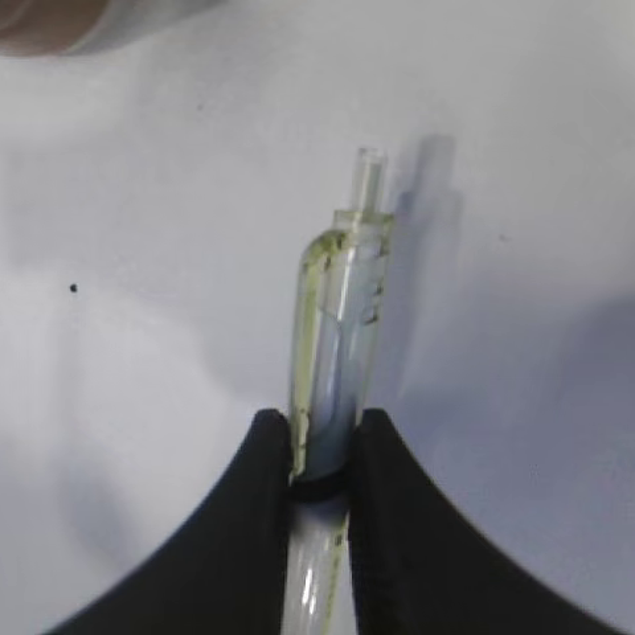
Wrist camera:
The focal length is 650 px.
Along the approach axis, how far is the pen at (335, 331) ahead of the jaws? 9 mm
